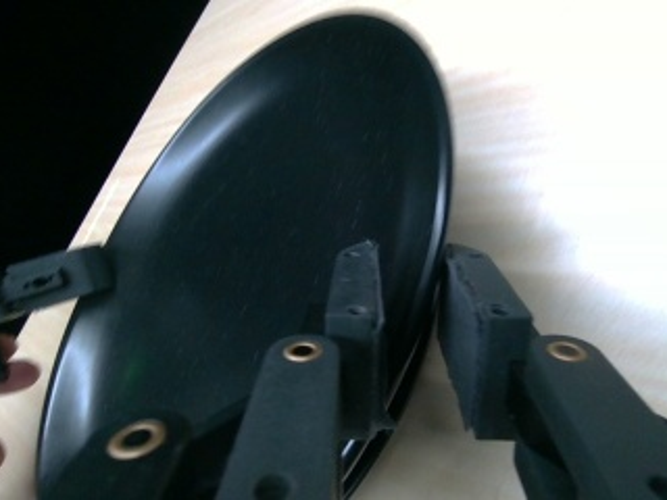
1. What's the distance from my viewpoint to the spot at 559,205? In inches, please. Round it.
approx. 6 inches
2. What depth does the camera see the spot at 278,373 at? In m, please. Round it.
approx. 0.07 meters
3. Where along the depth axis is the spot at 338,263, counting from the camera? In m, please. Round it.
approx. 0.10 meters
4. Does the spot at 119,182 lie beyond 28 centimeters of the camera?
yes
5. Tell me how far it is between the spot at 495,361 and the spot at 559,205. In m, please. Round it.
approx. 0.09 meters
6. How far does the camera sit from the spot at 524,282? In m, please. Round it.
approx. 0.14 meters
